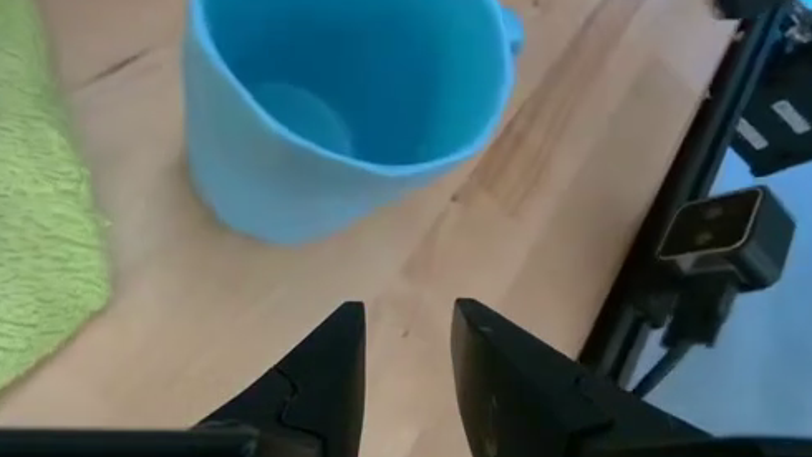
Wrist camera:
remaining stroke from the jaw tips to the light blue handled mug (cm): 10.7
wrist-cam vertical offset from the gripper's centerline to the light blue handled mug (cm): up by 5.3
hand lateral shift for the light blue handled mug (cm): left by 0.8
